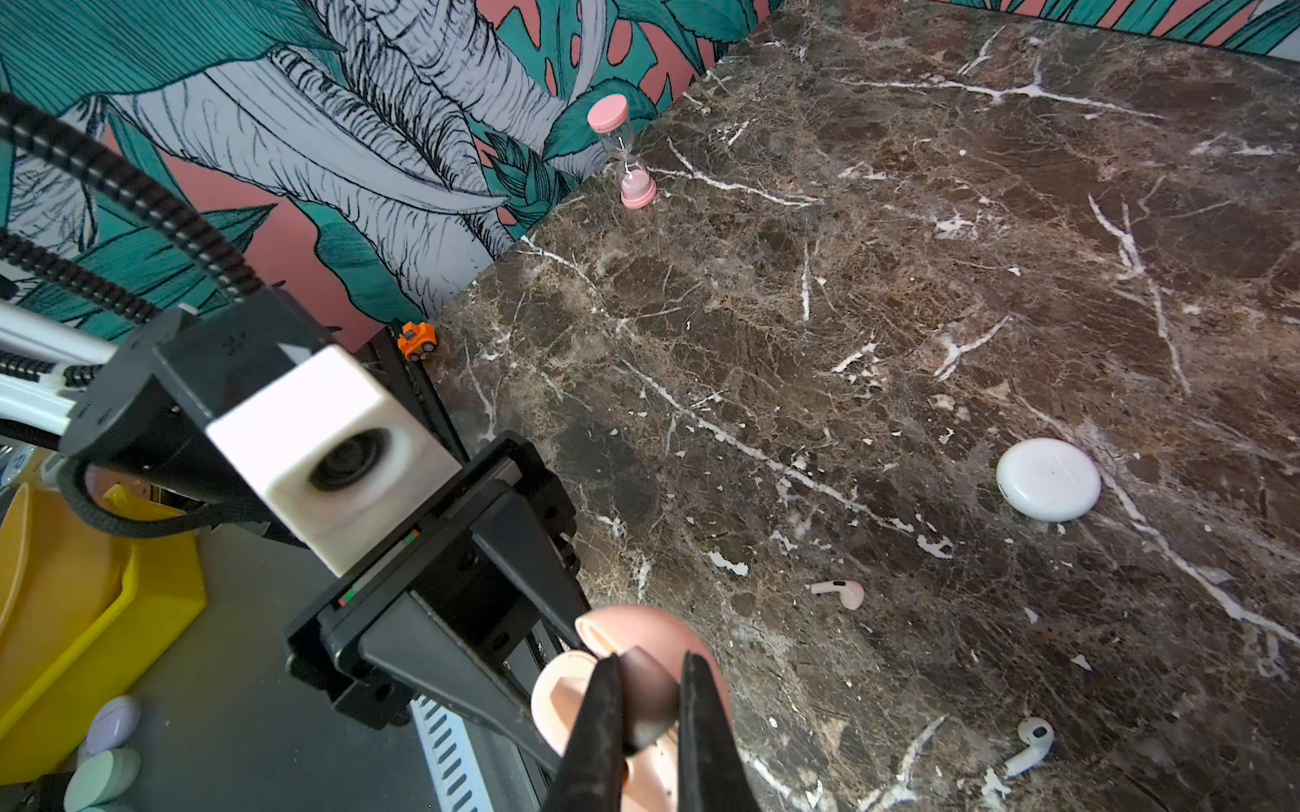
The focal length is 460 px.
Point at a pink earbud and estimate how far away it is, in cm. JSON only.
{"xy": [852, 596], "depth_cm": 29.5}
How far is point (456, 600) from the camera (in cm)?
16.2
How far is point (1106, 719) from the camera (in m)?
0.241
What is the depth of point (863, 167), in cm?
45.2
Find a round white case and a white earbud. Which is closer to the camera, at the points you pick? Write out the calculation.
Round white case: at (1048, 479), depth ≈ 27.7 cm
White earbud: at (1026, 745), depth ≈ 24.6 cm
Compare the depths: 24.6 < 27.7
Answer: white earbud
